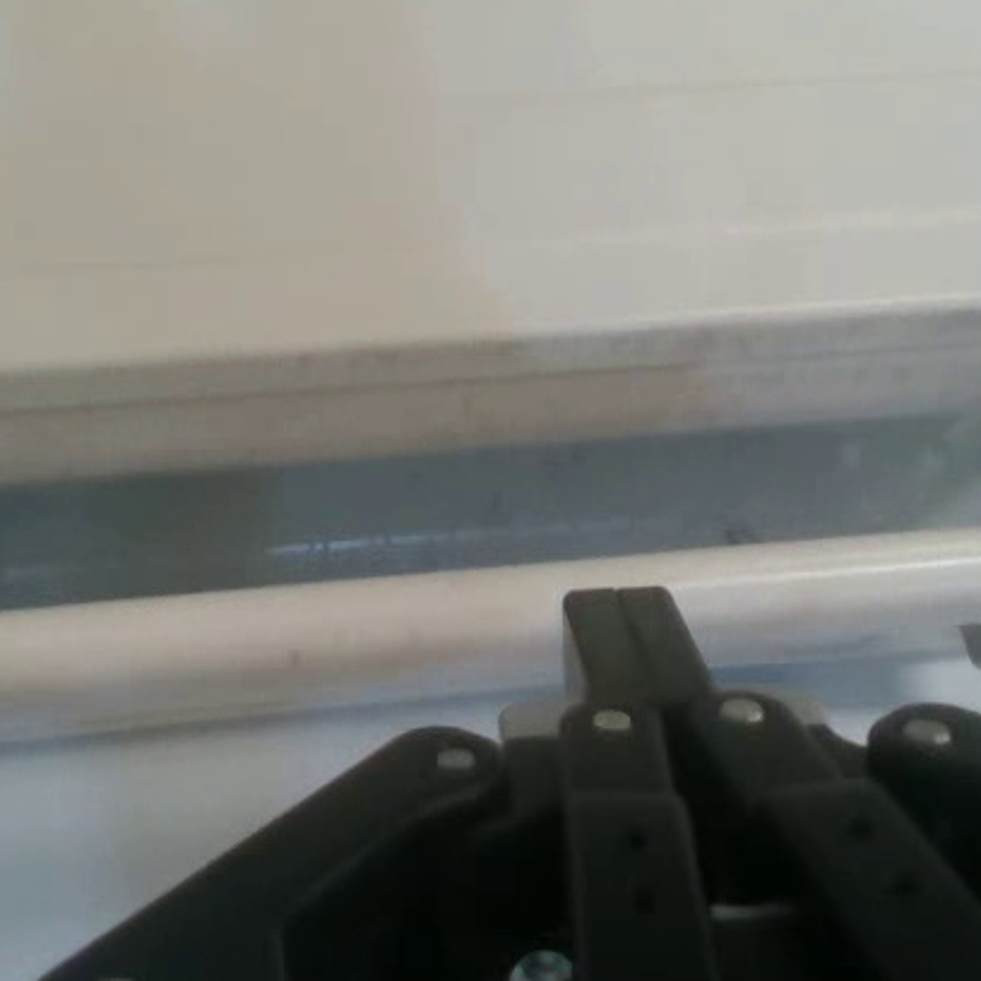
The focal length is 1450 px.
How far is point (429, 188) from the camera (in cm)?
28.5
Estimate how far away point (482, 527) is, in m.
0.567
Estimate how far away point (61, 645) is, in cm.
25.5
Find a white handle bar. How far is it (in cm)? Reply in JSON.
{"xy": [75, 662], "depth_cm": 25.4}
